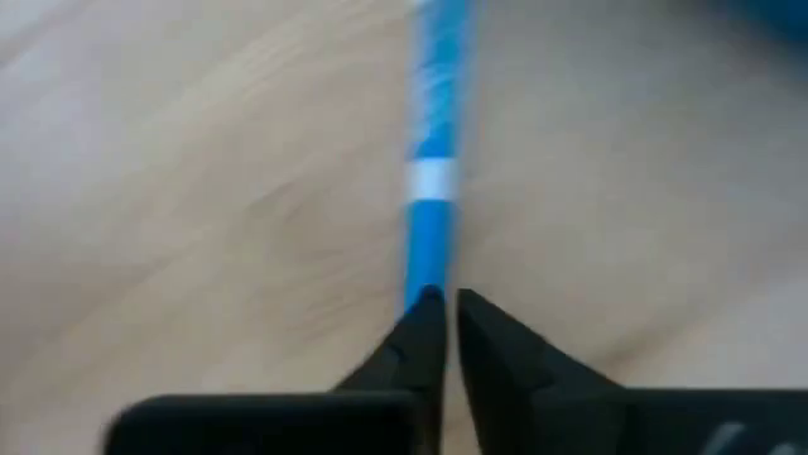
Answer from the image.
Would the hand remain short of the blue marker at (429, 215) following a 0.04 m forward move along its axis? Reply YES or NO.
NO.

